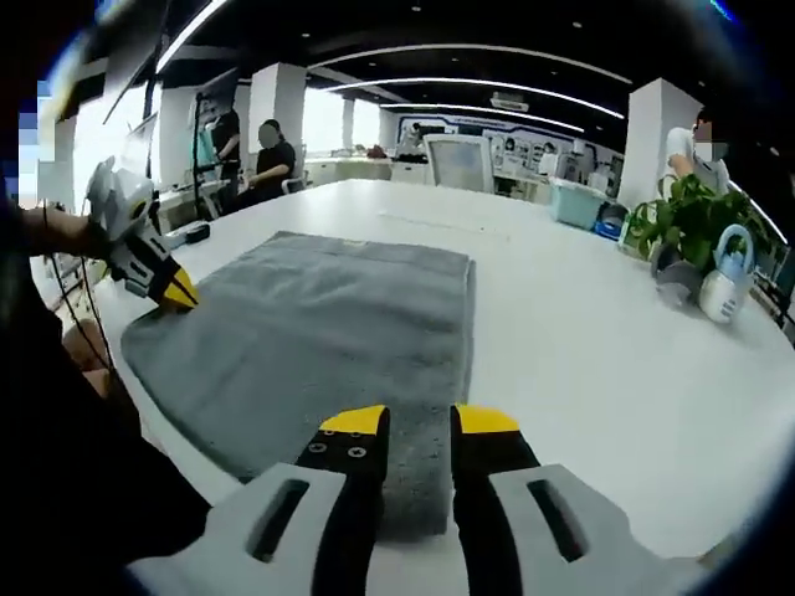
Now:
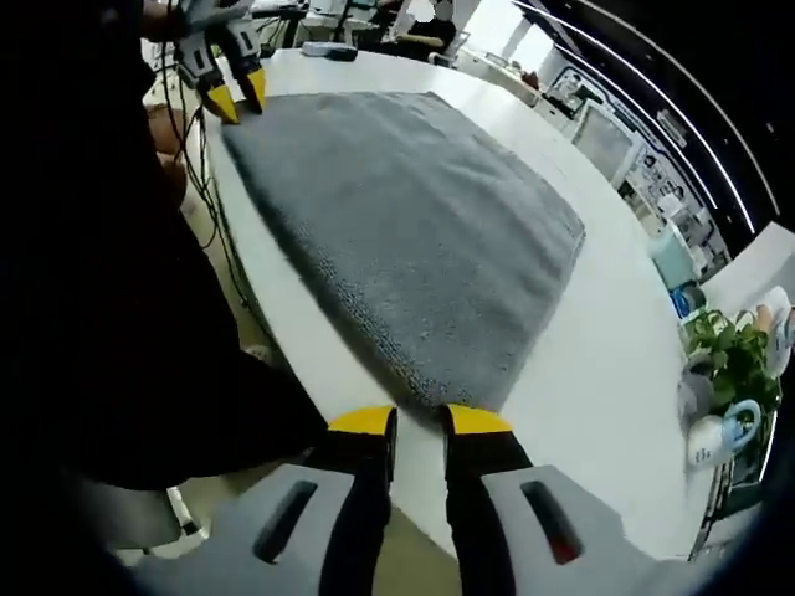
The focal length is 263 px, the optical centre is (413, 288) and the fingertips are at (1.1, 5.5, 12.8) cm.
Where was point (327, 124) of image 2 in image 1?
[198, 320]
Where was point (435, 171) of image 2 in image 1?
[298, 314]
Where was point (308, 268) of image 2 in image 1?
[228, 464]
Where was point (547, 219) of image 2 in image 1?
[423, 281]
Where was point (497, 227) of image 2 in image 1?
[372, 326]
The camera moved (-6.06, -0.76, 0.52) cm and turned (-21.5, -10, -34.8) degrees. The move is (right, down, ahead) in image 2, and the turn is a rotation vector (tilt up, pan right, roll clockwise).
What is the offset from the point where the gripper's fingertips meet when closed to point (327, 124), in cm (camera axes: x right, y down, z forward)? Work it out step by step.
Match in image 1: (198, 320)
Lens distortion: too large to triangulate
Estimated depth: about 20.5 cm
Right of the camera: about -8.2 cm
Down from the camera: about -15.6 cm
Offset = (right, down, depth) - fingertips = (-8.2, -15.6, 20.5) - (1.1, 5.5, 12.8) = (-9.3, -21.1, 7.7) cm
Would the fingertips close on that exact spot? no
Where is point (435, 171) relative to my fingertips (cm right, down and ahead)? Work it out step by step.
Match in image 1: (298, 314)
Lens distortion: too large to triangulate
Estimated depth: about 22.3 cm
Right of the camera: about 2.0 cm
Down from the camera: about -10.6 cm
Offset = (right, down, depth) - fingertips = (2.0, -10.6, 22.3) - (1.1, 5.5, 12.8) = (0.9, -16.1, 9.5) cm
Would the fingertips close on that exact spot? no
